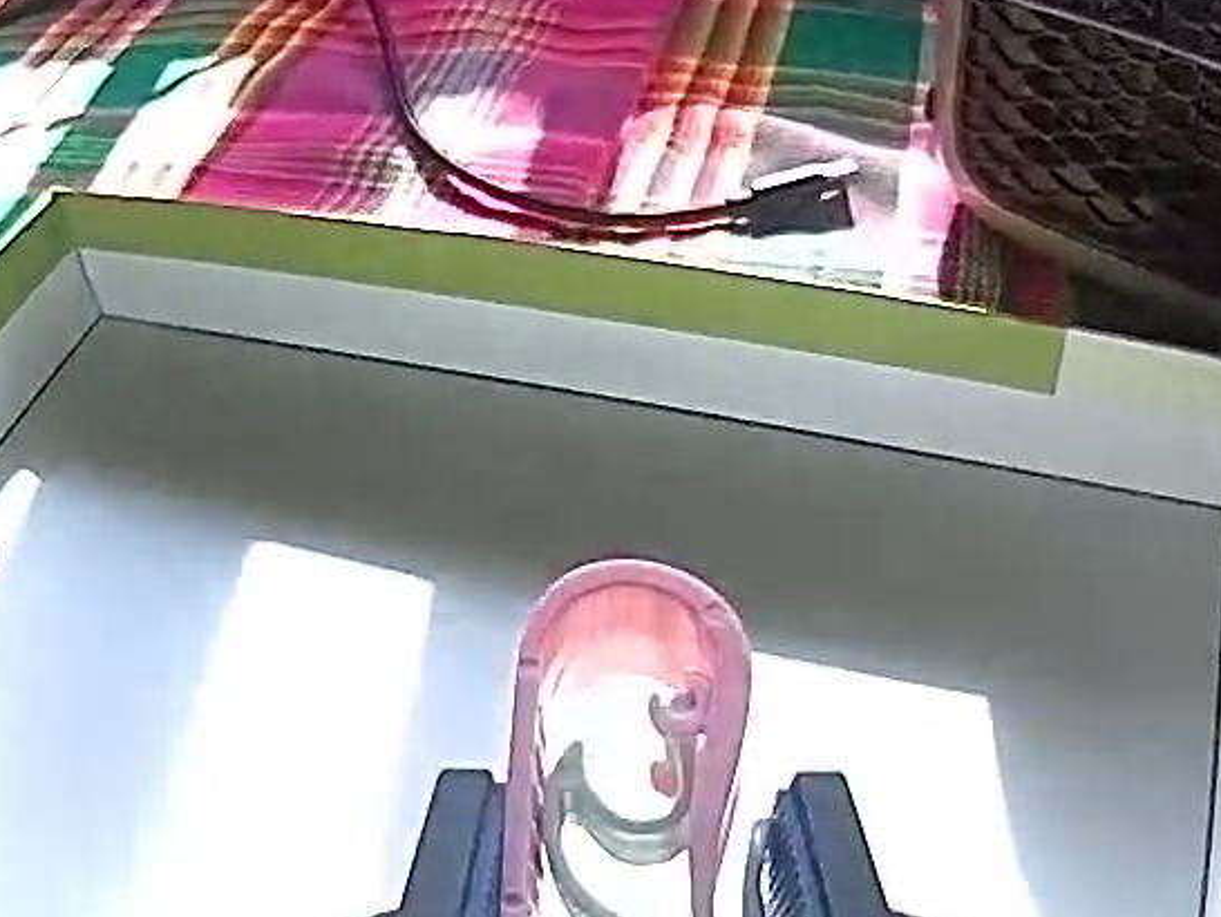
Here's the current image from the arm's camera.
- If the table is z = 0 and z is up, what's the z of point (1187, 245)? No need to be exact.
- about 3 cm
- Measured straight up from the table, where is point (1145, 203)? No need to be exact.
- about 3 cm
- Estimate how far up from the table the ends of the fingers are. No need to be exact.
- about 6 cm
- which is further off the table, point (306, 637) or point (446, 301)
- point (446, 301)
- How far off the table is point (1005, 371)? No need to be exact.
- about 3 cm
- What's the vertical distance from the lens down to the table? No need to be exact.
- about 18 cm
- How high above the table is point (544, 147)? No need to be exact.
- about 0 cm
